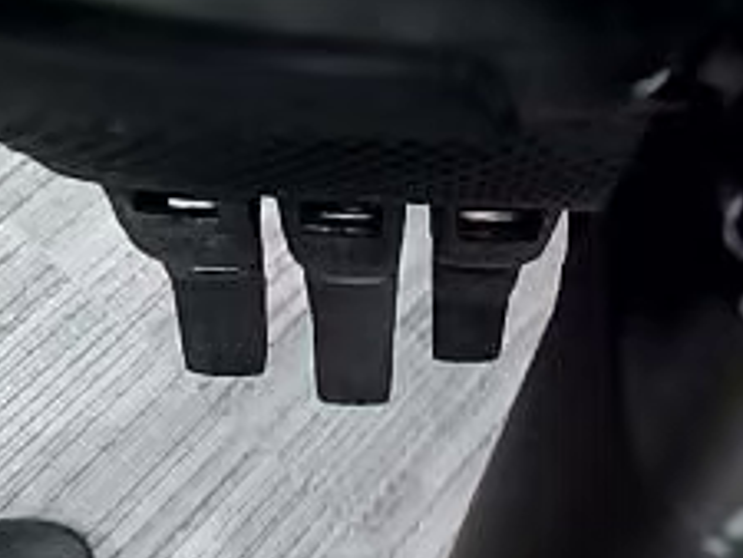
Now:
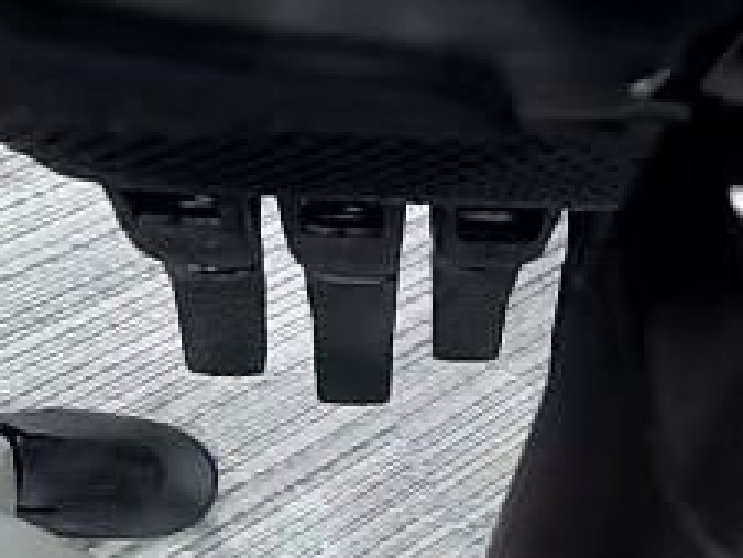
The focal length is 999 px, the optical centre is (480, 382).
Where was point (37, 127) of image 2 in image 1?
on the gripper
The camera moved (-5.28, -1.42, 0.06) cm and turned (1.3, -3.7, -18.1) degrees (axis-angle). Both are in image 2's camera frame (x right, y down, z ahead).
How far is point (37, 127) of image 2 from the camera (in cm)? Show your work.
Match in image 1: it moves with the camera, so can't triangulate
Depth ≈ 7.4 cm
